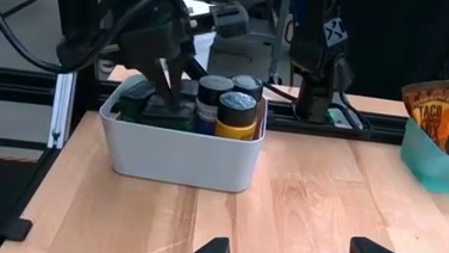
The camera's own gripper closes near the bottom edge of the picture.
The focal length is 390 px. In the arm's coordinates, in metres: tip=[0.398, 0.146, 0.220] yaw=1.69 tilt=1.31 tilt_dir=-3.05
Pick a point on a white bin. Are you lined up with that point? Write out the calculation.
White bin: pixel (156, 153)
Going straight down, the gripper lands: below the image
Gap right in the image ≈ -0.112 m
Gap up in the image ≈ 0.311 m
Image right, in the arm's axes = (cos(yaw), sin(yaw)) = (cos(1.69), sin(1.69)) = (-0.119, 0.993)
Image up, in the arm's axes = (-sin(yaw), cos(yaw)) = (-0.993, -0.119)
Move = gap right · image right + gap up · image up = -0.112 · (-0.119, 0.993) + 0.311 · (-0.993, -0.119) = (-0.295, -0.148) m
Goal = tip + move = (0.398, 0.146) + (-0.295, -0.148) = (0.103, -0.002) m
Distance to move = √((-0.295)² + (-0.148)²) = 0.330 m
Lined up (within 0.02 m)? 0.330 ≥ 0.02, so no
